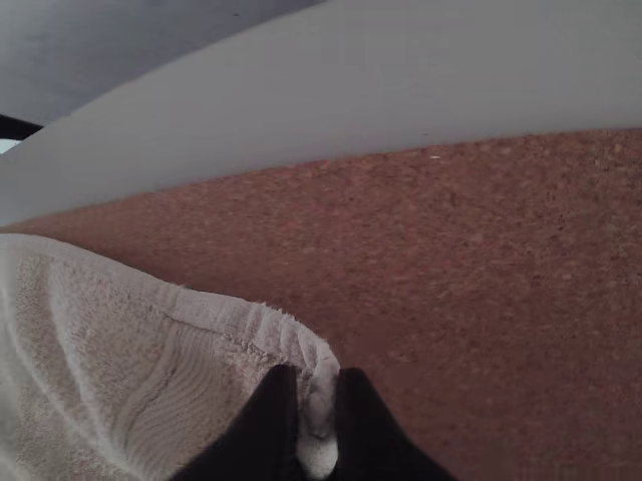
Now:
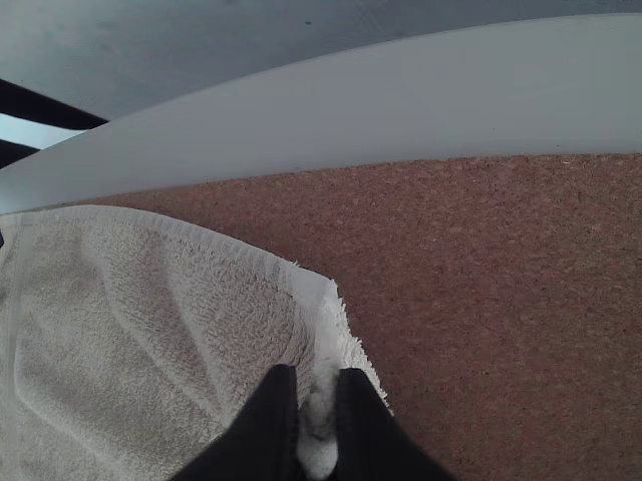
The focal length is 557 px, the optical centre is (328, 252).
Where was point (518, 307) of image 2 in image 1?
[384, 341]
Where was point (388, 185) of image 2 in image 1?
[236, 202]
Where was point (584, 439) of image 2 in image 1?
out of view
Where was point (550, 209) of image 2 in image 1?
[416, 219]
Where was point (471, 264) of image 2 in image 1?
[328, 290]
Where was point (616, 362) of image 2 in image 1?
[511, 405]
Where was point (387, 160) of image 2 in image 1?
[238, 170]
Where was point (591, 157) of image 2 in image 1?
[468, 147]
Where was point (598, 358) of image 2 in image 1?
[487, 401]
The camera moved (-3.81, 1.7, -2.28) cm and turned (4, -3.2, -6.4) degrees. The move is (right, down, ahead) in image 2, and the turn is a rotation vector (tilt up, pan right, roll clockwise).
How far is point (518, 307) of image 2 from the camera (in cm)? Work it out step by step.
In image 1: (384, 341)
Lens distortion: too large to triangulate
Depth by eye ≈ 15.7 cm
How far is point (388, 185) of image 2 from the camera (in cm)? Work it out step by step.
In image 1: (236, 202)
Lens distortion: small
Corrected for the turn = (236, 202) rotated by (-4, 3.2, 6.4) degrees = (272, 233)
Disparity in x = 272 - 388 = -116 px
Pixels from centre = 272 - 328 = -56 px
Depth = (focal length × move right - pixels from centre × move ahead) / disparity = (557 × (-3.81) - (-56) × (-2.28)) / (-116) = (-2122.17 - 127.68) / (-116) = -2249.85 / (-116) = 19.4 cm
